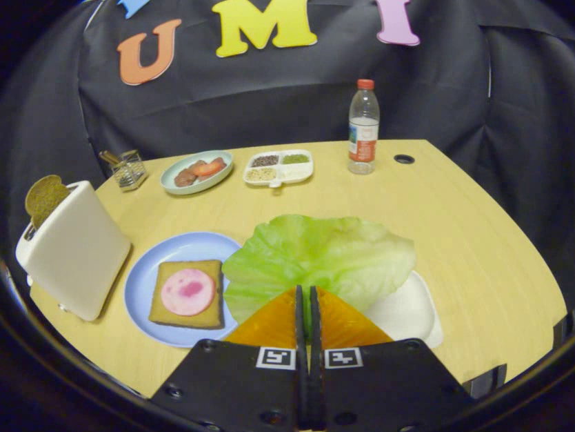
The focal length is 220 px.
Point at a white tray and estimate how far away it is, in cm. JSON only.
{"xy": [291, 172], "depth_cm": 49.7}
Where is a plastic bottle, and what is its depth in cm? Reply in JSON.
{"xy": [365, 105], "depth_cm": 40.6}
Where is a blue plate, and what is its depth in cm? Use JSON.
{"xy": [190, 245], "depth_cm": 30.5}
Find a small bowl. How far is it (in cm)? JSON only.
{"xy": [212, 154], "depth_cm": 59.0}
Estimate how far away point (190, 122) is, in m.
0.706
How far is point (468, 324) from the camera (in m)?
0.177
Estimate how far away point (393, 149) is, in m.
0.611
